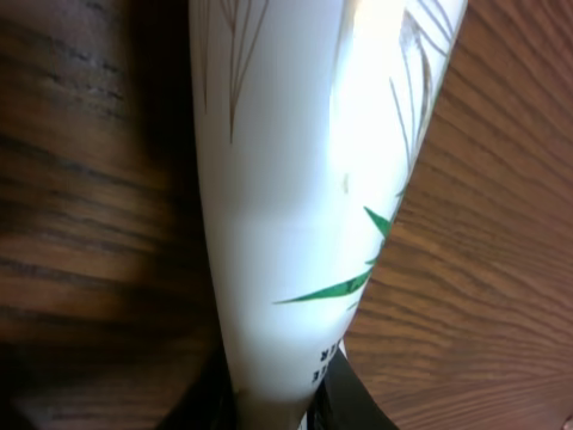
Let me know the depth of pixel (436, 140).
Looks like 14.9 cm.
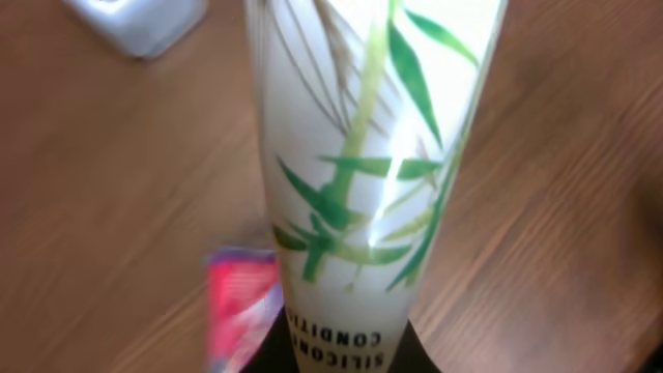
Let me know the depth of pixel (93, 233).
Looks like 33.3 cm.
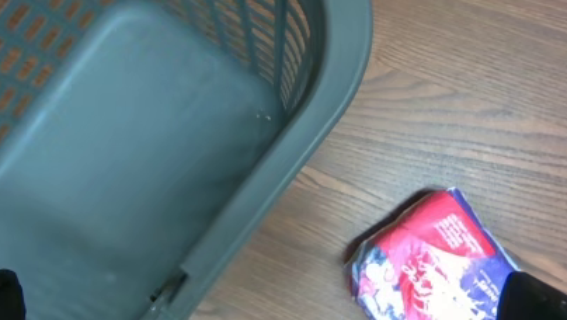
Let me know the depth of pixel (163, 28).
Looks like 45.7 cm.
